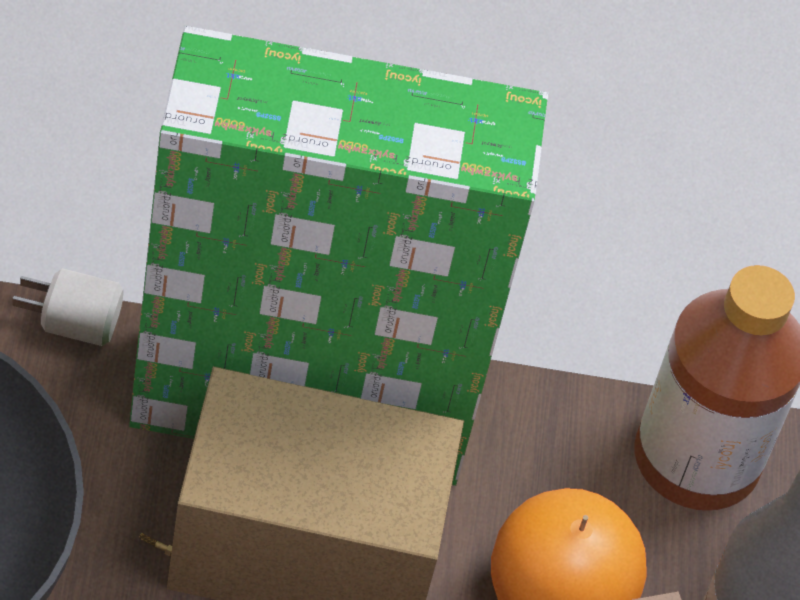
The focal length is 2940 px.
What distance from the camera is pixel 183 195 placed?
125.7 cm

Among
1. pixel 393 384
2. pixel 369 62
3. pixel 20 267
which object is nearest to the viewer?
pixel 369 62

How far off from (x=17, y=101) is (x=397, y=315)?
1182mm

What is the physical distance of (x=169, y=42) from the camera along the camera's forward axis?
249.2 cm

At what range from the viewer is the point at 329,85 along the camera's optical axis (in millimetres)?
1251

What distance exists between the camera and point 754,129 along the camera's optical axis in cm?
252.1

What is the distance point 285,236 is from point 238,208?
0.026m

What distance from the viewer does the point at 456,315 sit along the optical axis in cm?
130.1

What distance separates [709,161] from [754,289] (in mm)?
1172

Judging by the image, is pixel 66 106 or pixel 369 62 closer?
pixel 369 62

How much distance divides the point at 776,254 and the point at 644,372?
6.90 inches

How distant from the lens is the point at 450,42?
2533 millimetres

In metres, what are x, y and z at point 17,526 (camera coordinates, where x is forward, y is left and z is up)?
(1.348, 0.176, -0.104)

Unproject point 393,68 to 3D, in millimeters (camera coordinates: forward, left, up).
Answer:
(1262, 3, 99)

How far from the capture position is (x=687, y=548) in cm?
140.9

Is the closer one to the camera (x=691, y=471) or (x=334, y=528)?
(x=334, y=528)

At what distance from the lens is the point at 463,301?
1.293 m
